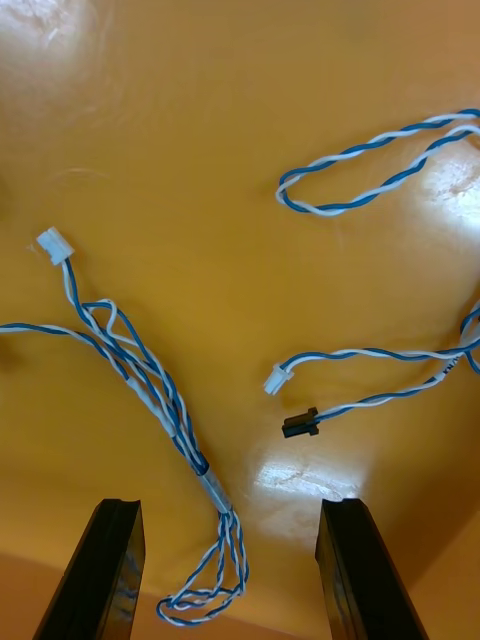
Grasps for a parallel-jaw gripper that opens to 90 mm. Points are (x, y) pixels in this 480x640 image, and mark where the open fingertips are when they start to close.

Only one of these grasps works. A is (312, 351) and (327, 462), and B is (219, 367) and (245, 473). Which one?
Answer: A

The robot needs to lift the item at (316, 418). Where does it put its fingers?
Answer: [[317, 370], [327, 446]]

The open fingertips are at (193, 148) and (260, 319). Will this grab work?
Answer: No

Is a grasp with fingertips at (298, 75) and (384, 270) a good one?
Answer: Yes

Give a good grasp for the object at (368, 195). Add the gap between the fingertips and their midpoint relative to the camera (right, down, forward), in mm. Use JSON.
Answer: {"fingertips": [[336, 94], [379, 239]], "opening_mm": 35, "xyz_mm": [30, -35, 92]}

